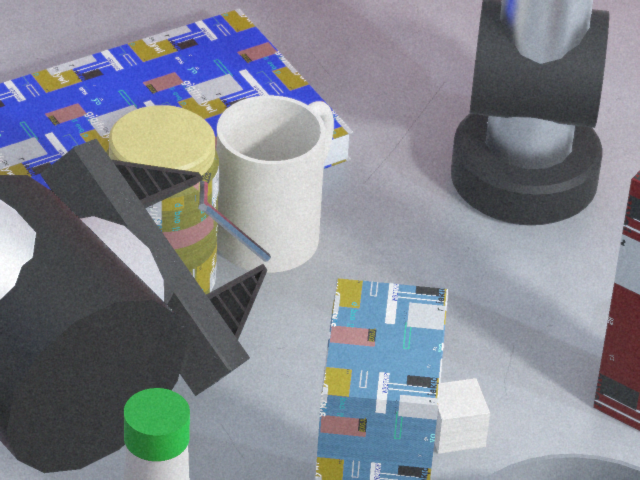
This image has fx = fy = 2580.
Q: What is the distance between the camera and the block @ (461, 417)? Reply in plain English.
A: Looking through the camera, the block @ (461, 417) is about 156 centimetres away.
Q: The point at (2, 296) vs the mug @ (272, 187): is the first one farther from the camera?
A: no
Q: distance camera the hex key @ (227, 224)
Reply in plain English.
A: The distance from the camera to the hex key @ (227, 224) is 153 centimetres.
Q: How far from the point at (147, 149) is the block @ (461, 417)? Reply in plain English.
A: The vector from the block @ (461, 417) to the point at (147, 149) has a length of 25 centimetres.
